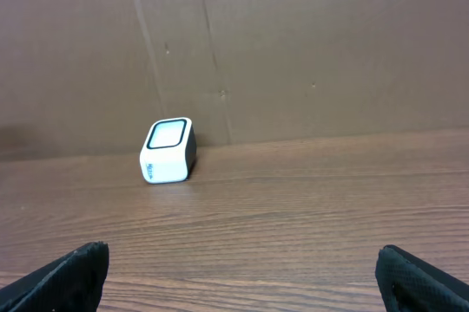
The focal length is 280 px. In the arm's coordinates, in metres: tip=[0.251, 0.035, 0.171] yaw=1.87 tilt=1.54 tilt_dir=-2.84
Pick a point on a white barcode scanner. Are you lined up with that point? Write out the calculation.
White barcode scanner: pixel (168, 155)
Where the gripper would land if it went straight down: below the picture
Offset right in the picture ~ -0.159 m
Offset up in the picture ~ 0.384 m
Picture right, in the arm's axes = (cos(yaw), sin(yaw)) = (cos(1.87), sin(1.87)) = (-0.295, 0.956)
Picture up, in the arm's axes = (-sin(yaw), cos(yaw)) = (-0.956, -0.295)
Move = offset right * picture right + offset up * picture up = -0.159 * (-0.295, 0.956) + 0.384 * (-0.956, -0.295) = (-0.320, -0.265) m
Goal = tip + move = (0.251, 0.035) + (-0.320, -0.265) = (-0.069, -0.230) m
Length of the move = sqrt((-0.320)**2 + (-0.265)**2) = 0.415 m
Lined up (within 0.02 m)? 0.415 >= 0.02, so no
